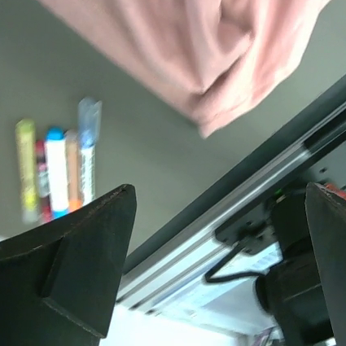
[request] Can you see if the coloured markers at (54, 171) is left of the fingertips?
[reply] yes
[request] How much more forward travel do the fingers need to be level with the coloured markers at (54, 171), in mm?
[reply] 79 mm
